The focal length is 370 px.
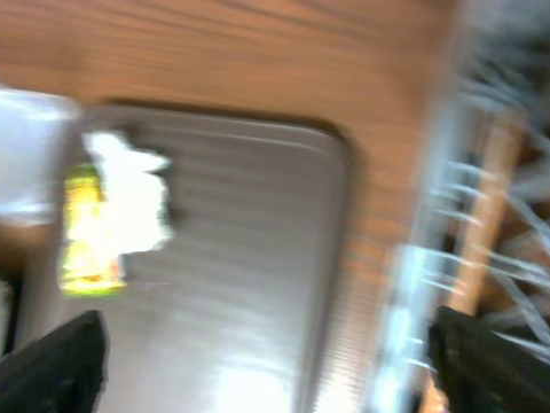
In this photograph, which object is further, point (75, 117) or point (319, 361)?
point (75, 117)

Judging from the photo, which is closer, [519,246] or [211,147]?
[519,246]

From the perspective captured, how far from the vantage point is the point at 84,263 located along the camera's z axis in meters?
0.366

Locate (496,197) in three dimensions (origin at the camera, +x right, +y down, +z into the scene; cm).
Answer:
(16.3, -0.6, 27.9)

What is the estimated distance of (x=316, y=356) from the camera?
315mm

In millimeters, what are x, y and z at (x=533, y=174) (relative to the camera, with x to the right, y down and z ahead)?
(187, -23, 274)

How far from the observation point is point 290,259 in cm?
32.4

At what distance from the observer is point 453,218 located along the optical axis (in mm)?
285

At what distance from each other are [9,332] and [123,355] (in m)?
0.149

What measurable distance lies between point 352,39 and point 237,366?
0.306 meters

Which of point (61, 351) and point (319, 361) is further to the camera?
point (319, 361)

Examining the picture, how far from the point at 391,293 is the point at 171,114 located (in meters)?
0.258

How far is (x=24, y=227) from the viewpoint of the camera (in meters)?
0.402

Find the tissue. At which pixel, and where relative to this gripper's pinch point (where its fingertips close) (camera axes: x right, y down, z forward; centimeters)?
[127,188], offset (-13.4, -5.1, 24.7)

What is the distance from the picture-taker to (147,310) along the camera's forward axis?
35.7 cm

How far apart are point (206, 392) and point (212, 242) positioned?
137 millimetres

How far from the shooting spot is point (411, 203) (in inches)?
11.94

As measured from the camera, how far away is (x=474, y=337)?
78 millimetres
